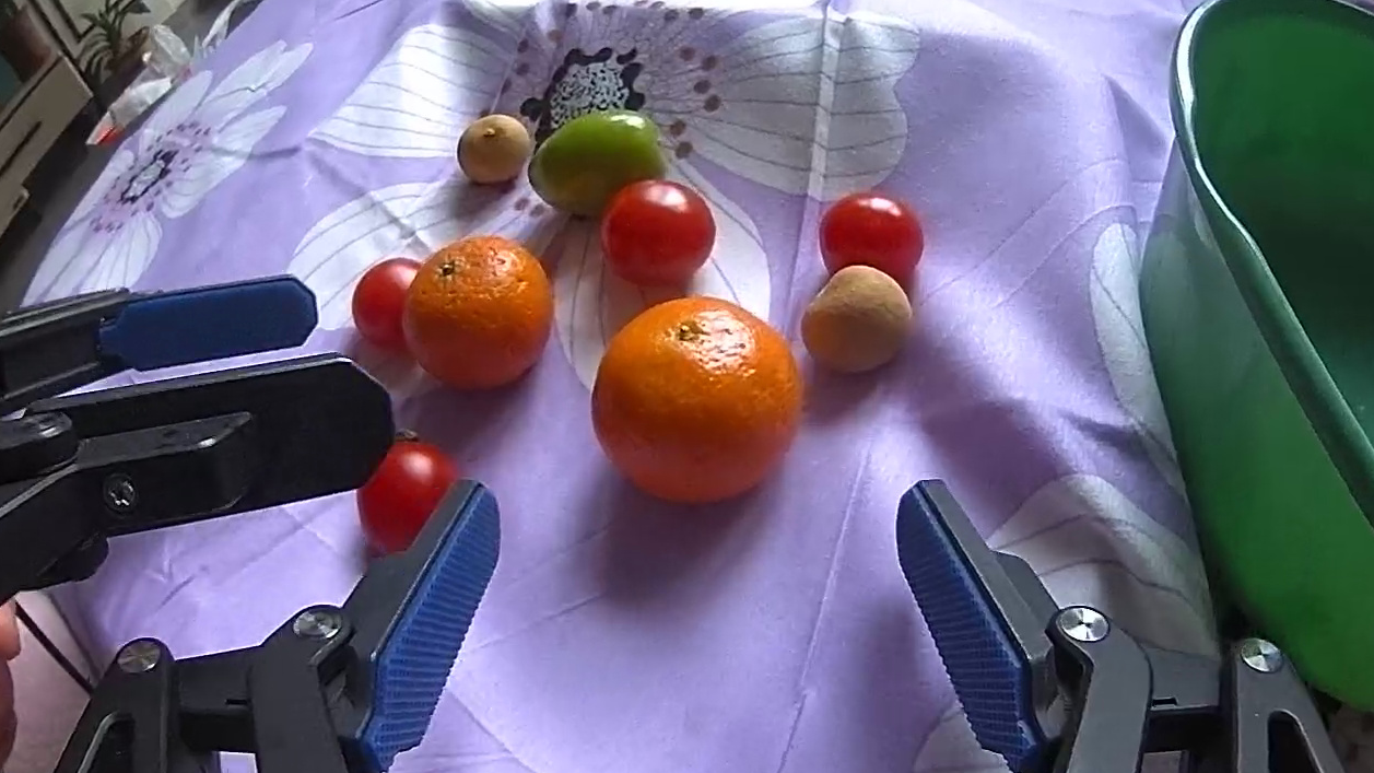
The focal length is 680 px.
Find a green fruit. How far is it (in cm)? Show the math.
Location: (601, 151)
Opposite edges: (540, 194), (654, 123)
Apparent span = sqrt((654 - 540)^2 + (194 - 123)^2) = 134 px
Real span: about 4.3 cm
Distance = focal length * real span / apparent span = 680 * 4.3 / 134 = 21.8 cm
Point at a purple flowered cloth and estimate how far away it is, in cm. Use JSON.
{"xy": [699, 753], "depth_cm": 11.0}
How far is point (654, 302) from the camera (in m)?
0.195
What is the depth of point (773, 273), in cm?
19.4
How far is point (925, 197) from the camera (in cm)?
18.9
